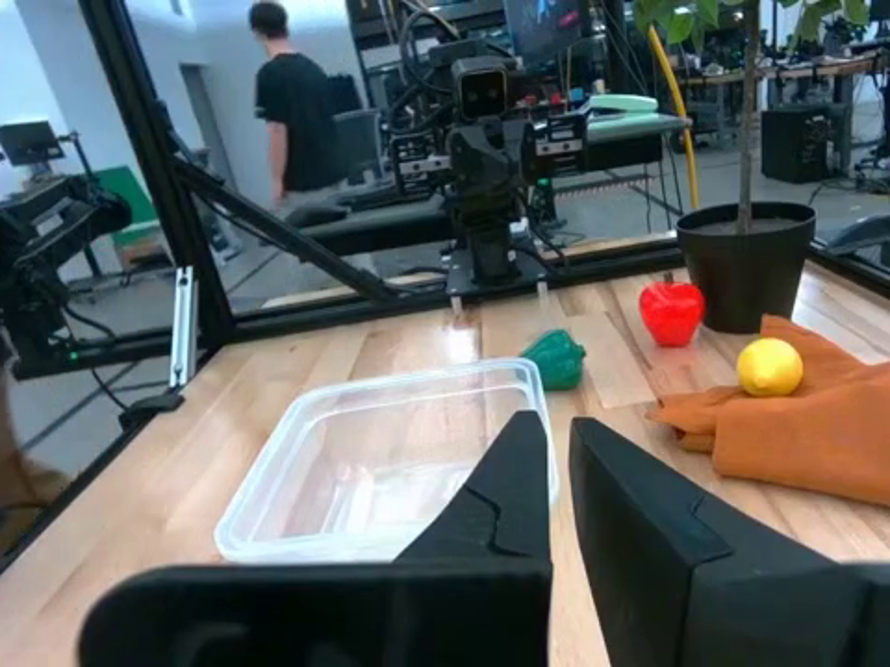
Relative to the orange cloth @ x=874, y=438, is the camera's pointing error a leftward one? Yes
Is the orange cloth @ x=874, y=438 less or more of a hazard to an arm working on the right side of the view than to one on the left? More
